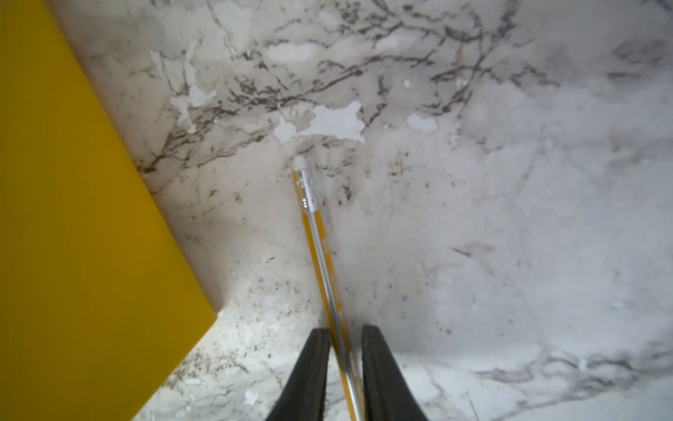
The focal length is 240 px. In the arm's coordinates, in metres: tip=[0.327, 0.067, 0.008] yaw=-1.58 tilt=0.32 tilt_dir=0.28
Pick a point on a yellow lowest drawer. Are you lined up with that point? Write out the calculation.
Yellow lowest drawer: at (106, 313)
Going straight down, the gripper lands at: (340, 341)
Error right in the picture ≈ -0.062 m
Error up in the picture ≈ 0.027 m
Picture right, in the arm's axes = (cos(yaw), sin(yaw)) = (cos(-1.58), sin(-1.58)) = (-0.009, -1.000)
Picture up, in the arm's axes = (-sin(yaw), cos(yaw)) = (1.000, -0.009)
Move = error right × picture right + error up × picture up = -0.062 × (-0.009, -1.000) + 0.027 × (1.000, -0.009) = (0.028, 0.062) m
New position = tip + move = (0.327, 0.067) + (0.028, 0.062) = (0.355, 0.129) m
Distance to move = √(0.028² + 0.062²) = 0.068 m
Lined up (within 0.02 m)? 0.068 ≥ 0.02, so no
